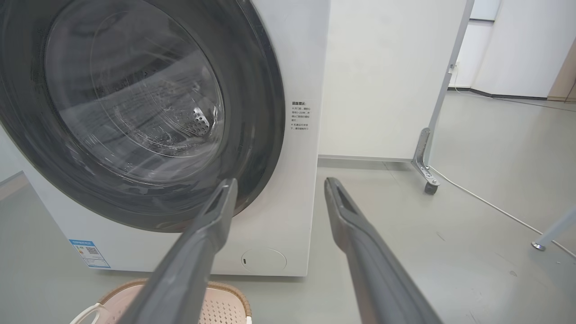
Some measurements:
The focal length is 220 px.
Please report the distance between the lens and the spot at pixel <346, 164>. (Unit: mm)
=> Around 1169 mm
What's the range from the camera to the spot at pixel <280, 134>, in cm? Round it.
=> Around 36 cm
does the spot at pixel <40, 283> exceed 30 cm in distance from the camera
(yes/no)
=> Yes
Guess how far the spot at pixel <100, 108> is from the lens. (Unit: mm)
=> Around 403 mm
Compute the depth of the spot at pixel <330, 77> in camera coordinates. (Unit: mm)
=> Around 881 mm
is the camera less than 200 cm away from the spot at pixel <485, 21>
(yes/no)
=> No
